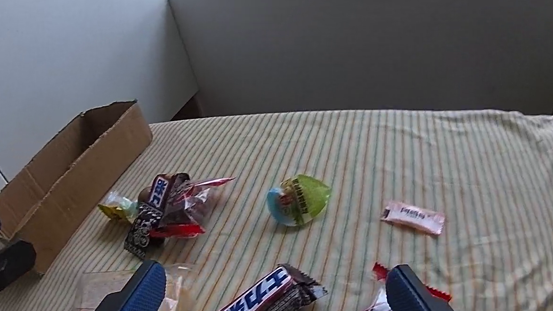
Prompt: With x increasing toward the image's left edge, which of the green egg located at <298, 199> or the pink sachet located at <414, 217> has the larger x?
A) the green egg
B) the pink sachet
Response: A)

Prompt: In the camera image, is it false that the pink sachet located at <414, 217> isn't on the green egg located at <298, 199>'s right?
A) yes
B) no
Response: A)

